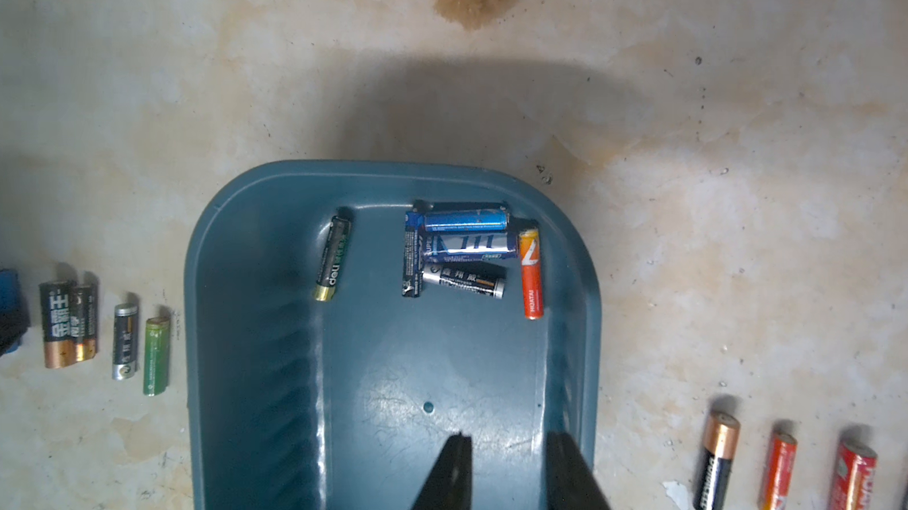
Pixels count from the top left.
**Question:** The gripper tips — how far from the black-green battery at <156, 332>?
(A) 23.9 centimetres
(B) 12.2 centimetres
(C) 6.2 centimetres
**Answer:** (A)

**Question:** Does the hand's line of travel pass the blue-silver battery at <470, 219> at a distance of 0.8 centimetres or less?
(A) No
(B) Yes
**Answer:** (A)

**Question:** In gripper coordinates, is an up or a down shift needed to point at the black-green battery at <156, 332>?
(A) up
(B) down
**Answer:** (B)

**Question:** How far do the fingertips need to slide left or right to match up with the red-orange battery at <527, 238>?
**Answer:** right: 1.3 centimetres

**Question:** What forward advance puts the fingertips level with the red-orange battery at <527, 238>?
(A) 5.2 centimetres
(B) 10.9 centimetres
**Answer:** (B)

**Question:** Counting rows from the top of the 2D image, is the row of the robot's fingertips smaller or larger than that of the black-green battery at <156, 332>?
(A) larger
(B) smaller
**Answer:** (A)

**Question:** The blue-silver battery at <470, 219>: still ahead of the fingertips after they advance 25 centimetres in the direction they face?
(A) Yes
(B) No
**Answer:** (B)

